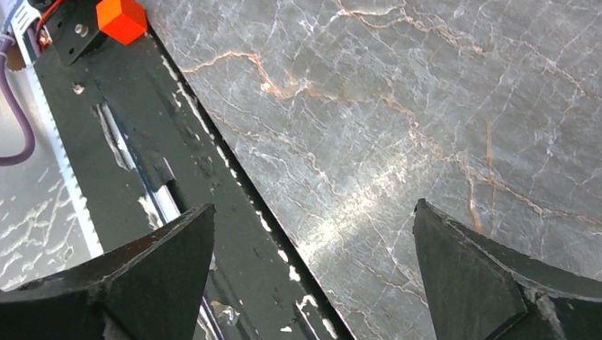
Prompt: The spot at 112,11 and the spot at 302,64: which is further from the camera?
Response: The spot at 112,11

Prompt: The spot at 295,26 and the spot at 301,335: which is further from the camera?
Response: The spot at 295,26

Prompt: The spot at 224,331 and the spot at 567,164: which is further from the camera?
Response: The spot at 224,331

Prompt: how far the spot at 295,26 from the spot at 224,331
I need it in inches.
Response: 7.5 inches

Prompt: How far from the camera would you say the spot at 347,15 is in inches?
Response: 9.2 inches

